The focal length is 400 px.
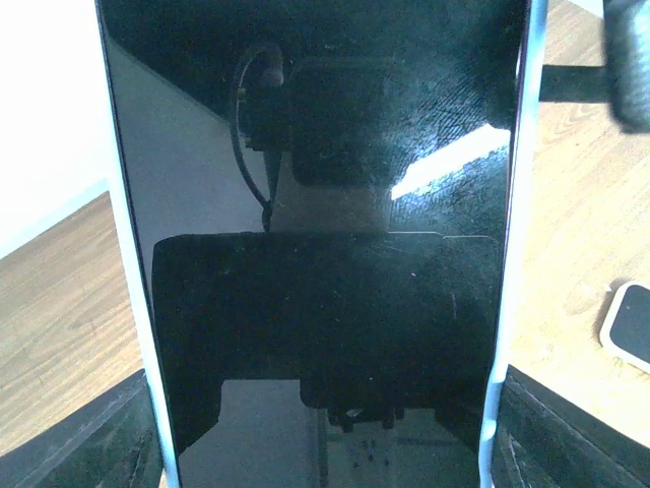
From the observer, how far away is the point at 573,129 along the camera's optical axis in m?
0.466

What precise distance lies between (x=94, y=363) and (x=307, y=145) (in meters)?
0.404

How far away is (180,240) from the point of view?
0.074 metres

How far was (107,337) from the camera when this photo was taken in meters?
0.394

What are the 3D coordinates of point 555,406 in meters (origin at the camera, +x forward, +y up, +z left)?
(0.069, -0.028, -0.041)

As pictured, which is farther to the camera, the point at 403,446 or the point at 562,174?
the point at 562,174

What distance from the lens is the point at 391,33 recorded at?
64mm

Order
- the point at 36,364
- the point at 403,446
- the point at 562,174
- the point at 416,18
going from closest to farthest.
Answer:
the point at 416,18
the point at 403,446
the point at 36,364
the point at 562,174

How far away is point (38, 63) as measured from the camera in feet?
1.174

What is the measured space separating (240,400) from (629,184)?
0.506 m

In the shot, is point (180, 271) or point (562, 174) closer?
point (180, 271)

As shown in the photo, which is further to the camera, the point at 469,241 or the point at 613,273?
the point at 613,273

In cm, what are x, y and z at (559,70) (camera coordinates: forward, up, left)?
(11.4, 5.1, -6.8)

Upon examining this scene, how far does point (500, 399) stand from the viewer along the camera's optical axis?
80 mm

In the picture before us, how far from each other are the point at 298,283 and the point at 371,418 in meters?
0.033

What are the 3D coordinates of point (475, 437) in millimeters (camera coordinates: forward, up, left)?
(83, -40, -32)

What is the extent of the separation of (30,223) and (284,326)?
50.8 cm

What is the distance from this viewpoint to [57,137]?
416 millimetres

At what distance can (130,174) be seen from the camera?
7.0 cm

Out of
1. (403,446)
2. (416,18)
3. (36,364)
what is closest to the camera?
(416,18)

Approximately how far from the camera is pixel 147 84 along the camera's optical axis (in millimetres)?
67

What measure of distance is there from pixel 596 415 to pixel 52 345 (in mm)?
511

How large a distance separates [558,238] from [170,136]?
43.5 centimetres
